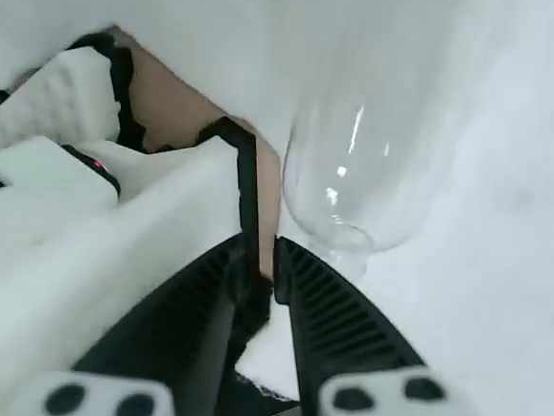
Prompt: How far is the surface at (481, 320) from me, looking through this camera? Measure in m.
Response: Estimated at 0.168 metres.

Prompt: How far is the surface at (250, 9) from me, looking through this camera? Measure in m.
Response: Estimated at 0.150 metres.

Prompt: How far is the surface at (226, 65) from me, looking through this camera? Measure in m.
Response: Estimated at 0.162 metres.

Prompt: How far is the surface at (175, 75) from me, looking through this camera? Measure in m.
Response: Estimated at 0.174 metres.

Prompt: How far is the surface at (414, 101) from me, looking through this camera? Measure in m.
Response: Estimated at 0.140 metres.

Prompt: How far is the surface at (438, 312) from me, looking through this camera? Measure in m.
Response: Estimated at 0.175 metres.

